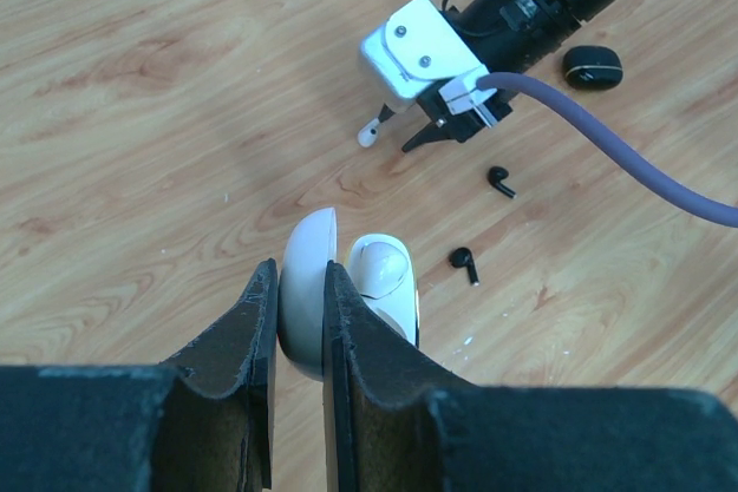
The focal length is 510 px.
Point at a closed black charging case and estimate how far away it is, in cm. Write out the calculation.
Location: (592, 66)
Edges: (561, 67), (621, 67)
Apparent size = 621 - 561 = 60 px
True size: about 5.4 cm
Distance from the camera = focal length * true size / apparent size = 510 * 5.4 / 60 = 45.9 cm
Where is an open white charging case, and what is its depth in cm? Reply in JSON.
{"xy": [383, 280], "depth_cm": 15.0}
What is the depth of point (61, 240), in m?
0.386
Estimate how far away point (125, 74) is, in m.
0.442
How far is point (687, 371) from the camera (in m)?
0.401
